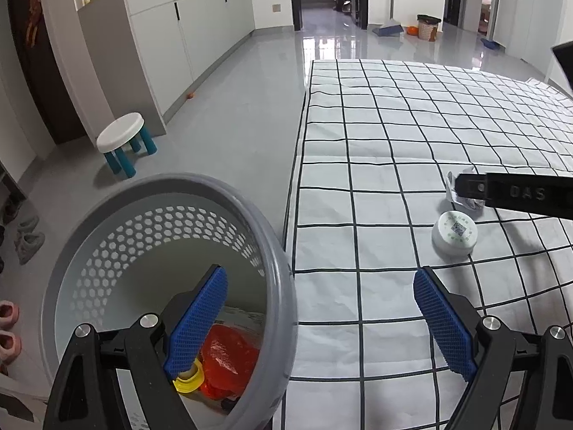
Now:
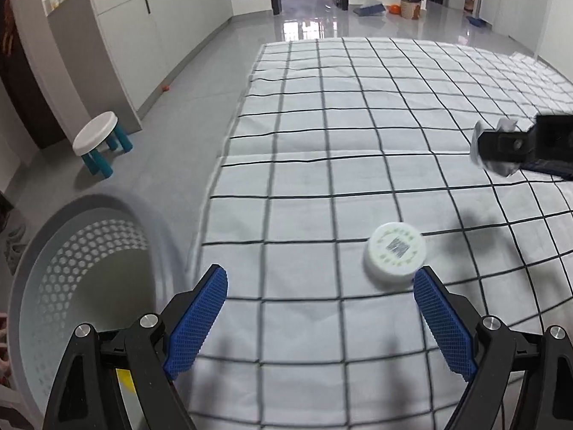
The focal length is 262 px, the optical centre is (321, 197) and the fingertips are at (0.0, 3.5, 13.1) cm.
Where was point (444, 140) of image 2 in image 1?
[480, 154]
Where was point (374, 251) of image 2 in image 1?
[442, 232]
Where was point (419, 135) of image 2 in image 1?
[460, 149]
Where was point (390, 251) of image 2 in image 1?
[454, 231]
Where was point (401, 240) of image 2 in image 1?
[460, 223]
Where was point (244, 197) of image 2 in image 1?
[331, 189]
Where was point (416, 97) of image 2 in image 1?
[454, 118]
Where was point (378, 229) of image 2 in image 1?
[442, 215]
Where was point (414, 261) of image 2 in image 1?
[470, 239]
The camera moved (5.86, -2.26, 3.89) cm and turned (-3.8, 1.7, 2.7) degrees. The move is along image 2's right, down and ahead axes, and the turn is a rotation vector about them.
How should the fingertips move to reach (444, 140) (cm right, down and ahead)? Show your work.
Same point in image 1: (480, 154)
Lens distortion: too large to triangulate
Depth by eye ~ 22.9 cm
Right of the camera ~ 11.9 cm
Down from the camera ~ -5.5 cm
Offset = (right, down, depth) - fingertips = (11.9, -5.5, 22.9) - (0.0, 3.5, 13.1) = (11.9, -9.0, 9.8) cm
Would closing now pinch that exact spot? no
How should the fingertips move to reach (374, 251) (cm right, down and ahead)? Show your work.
Same point in image 1: (442, 232)
Lens distortion: too large to triangulate
Depth by eye ~ 15.3 cm
Right of the camera = (x - centre x) * depth / focal length = (374 - 321) * 15.3 / 262 = 3.1 cm
Down from the camera = (y - centre y) * depth / focal length = (251 - 197) * 15.3 / 262 = 3.2 cm
Offset = (right, down, depth) - fingertips = (3.1, 3.2, 15.3) - (0.0, 3.5, 13.1) = (3.1, -0.3, 2.2) cm
Would closing now pinch that exact spot? no
